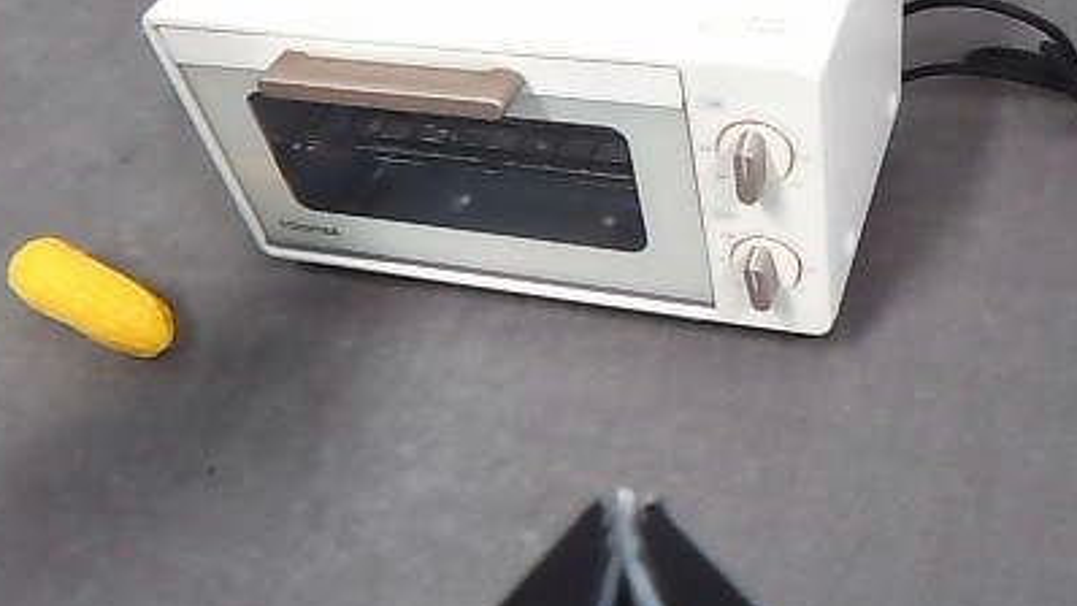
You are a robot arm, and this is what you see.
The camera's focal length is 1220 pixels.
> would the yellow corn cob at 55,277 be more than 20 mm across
yes
